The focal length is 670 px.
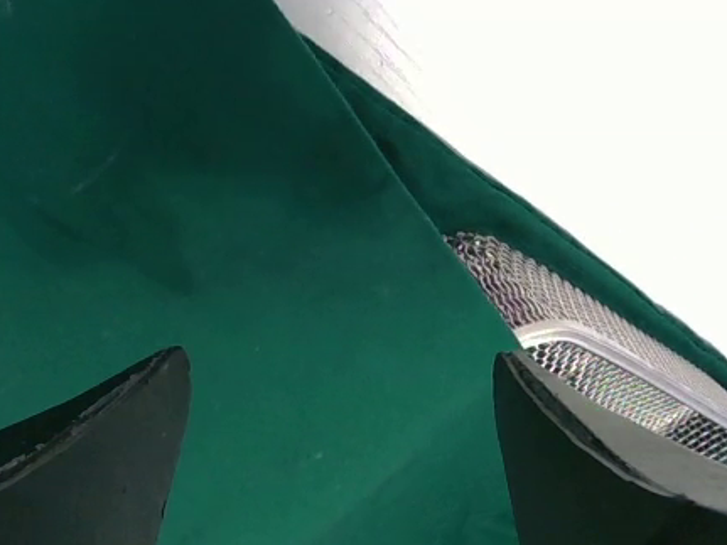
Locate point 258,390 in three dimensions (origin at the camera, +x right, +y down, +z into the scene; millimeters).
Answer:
(-32, 37, 205)

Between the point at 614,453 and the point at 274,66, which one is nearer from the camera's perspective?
the point at 614,453

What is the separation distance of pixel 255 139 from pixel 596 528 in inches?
4.72

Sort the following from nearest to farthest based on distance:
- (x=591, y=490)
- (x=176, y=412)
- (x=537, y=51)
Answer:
(x=591, y=490) < (x=176, y=412) < (x=537, y=51)

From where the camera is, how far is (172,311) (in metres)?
0.183

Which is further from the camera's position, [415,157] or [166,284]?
[415,157]

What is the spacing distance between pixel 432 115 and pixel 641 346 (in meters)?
0.164

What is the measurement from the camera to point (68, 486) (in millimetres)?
89

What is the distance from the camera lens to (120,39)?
0.473 ft

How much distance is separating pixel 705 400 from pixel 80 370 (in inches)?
11.23

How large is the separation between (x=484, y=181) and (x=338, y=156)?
0.274ft

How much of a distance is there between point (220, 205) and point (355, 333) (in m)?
0.057

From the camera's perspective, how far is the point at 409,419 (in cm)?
21.9

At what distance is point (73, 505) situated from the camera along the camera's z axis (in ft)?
0.296

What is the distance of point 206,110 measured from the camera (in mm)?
159

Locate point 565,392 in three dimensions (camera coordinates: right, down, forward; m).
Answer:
(0.034, 0.020, 0.112)

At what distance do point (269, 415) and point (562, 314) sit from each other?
109 mm

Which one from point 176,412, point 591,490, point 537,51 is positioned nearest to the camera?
point 591,490

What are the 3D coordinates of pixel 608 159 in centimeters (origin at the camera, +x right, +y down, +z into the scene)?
(9.5, -4.4, 25.8)

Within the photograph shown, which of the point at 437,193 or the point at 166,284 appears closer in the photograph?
the point at 166,284

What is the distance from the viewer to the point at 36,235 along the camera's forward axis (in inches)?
6.36

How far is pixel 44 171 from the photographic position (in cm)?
15.4

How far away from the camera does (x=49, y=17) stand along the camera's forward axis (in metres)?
0.136
